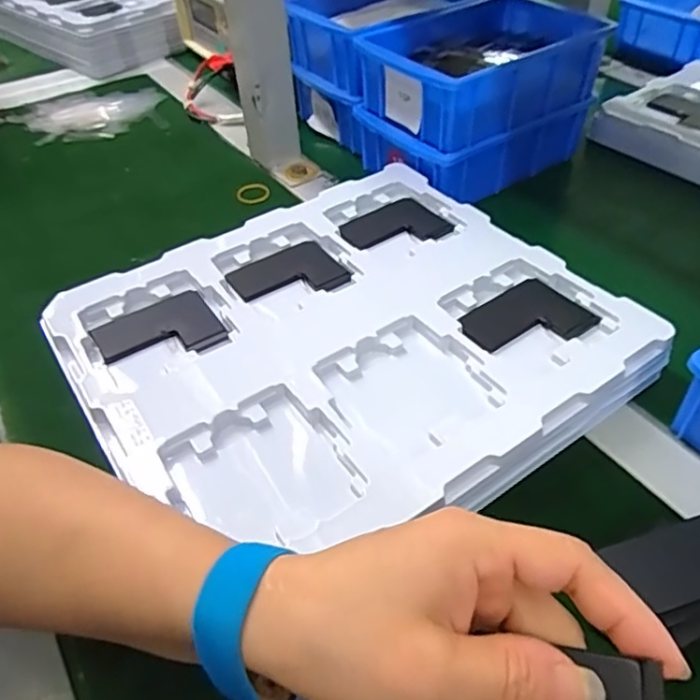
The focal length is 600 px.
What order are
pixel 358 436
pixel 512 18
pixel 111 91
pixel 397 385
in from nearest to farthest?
pixel 358 436
pixel 397 385
pixel 512 18
pixel 111 91

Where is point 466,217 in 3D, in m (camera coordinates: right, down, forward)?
(0.093, -0.106, 0.480)

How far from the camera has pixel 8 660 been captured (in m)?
0.951

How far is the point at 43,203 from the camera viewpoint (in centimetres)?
58.0

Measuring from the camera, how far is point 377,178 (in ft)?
1.714

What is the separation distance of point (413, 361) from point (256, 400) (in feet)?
0.335

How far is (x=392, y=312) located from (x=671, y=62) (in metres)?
0.603

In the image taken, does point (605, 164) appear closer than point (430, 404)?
No

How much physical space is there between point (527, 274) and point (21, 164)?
53.4 cm

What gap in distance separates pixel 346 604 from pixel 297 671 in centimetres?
2.6

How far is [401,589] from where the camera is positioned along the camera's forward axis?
0.184m

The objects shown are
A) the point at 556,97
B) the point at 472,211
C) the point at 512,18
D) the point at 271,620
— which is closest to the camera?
the point at 271,620

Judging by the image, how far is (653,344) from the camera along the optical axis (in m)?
0.369

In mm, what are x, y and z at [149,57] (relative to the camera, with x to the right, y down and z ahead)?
(-281, -409, 837)

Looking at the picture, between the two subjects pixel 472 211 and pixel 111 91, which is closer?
pixel 472 211

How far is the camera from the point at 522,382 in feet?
1.165

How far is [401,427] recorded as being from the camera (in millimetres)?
339

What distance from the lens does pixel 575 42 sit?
51.1 cm

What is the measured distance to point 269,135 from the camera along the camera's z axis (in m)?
0.642

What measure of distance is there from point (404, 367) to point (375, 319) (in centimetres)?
3.9

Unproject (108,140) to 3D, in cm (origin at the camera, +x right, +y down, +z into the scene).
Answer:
(-27.4, -23.7, 67.8)

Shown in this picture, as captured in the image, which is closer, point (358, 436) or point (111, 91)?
point (358, 436)

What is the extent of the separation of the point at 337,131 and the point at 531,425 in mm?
429
